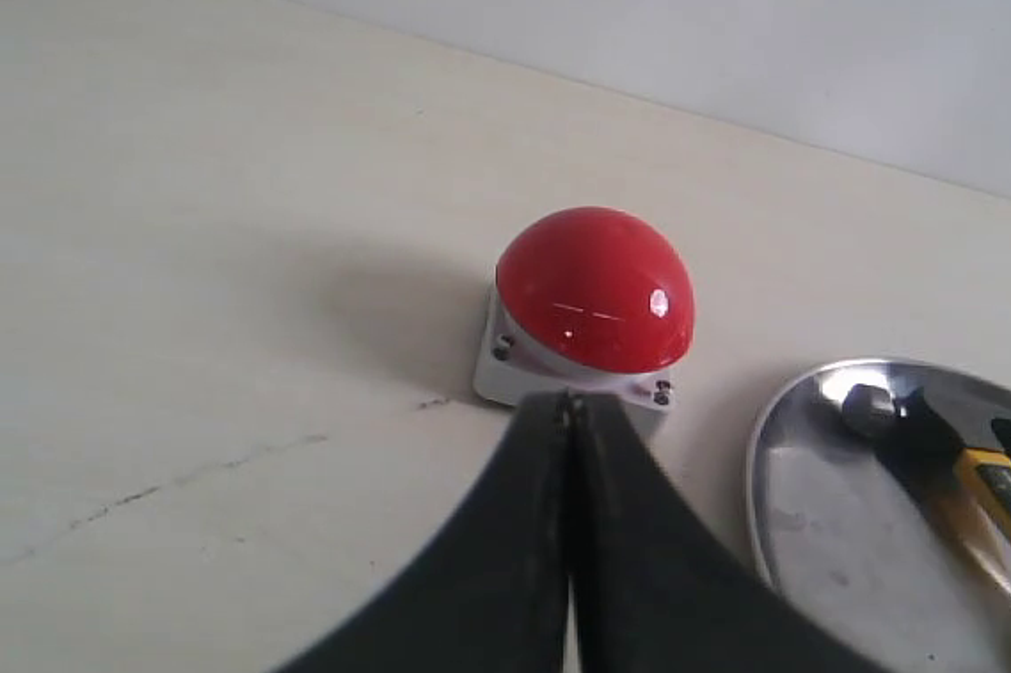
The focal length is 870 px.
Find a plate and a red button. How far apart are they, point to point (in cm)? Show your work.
Plate: at (837, 530), depth ≈ 37.0 cm
Red button: at (590, 285), depth ≈ 34.9 cm
Difference across the image ≈ 14.7 cm
Depth difference = 37.0 - 34.9 = 2.1 cm
Distance = √(difference across the image² + depth difference²) = √(14.7² + 2.1²) = 14.8 cm
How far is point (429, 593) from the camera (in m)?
0.07
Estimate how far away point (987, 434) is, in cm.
42.2
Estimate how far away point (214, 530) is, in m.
0.30
